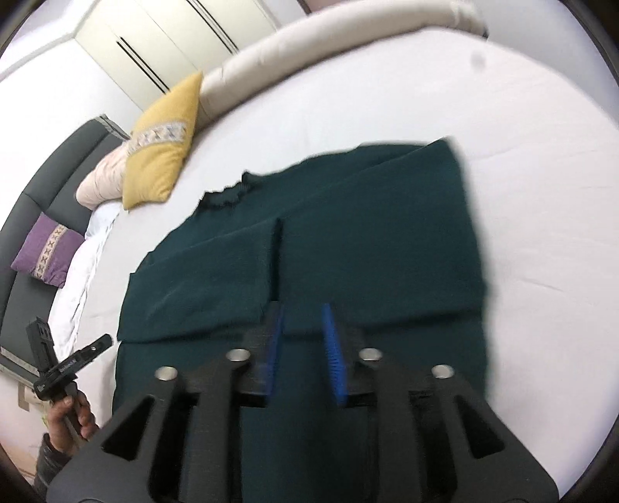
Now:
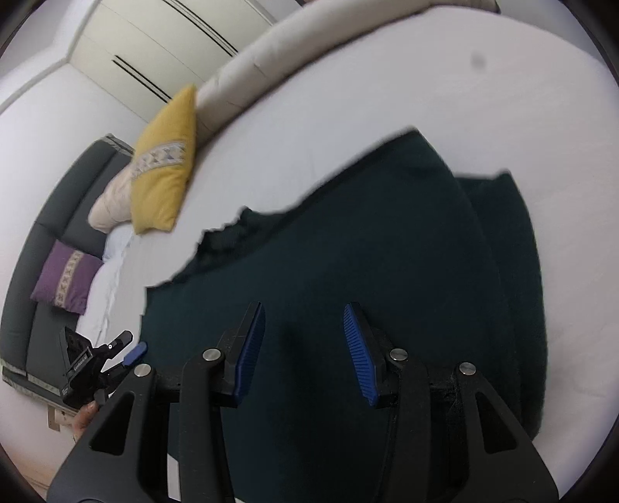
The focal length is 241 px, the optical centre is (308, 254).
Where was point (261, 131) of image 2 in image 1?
[260, 116]
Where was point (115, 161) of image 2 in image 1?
[106, 143]
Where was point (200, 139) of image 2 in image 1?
[198, 124]
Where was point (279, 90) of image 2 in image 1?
[276, 87]
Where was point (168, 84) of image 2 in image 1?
[167, 72]
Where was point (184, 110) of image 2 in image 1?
[190, 93]
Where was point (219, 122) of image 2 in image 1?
[220, 109]
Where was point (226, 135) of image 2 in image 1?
[226, 120]
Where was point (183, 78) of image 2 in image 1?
[180, 69]
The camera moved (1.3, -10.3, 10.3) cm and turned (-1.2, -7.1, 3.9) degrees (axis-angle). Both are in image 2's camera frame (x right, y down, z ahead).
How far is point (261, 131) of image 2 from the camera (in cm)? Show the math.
Same point in image 1: (260, 116)
Lens distortion: too large to triangulate
Depth ≈ 40.0 cm
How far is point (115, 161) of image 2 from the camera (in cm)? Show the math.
Same point in image 1: (106, 143)
Lens distortion: too large to triangulate
Depth ≈ 144.1 cm
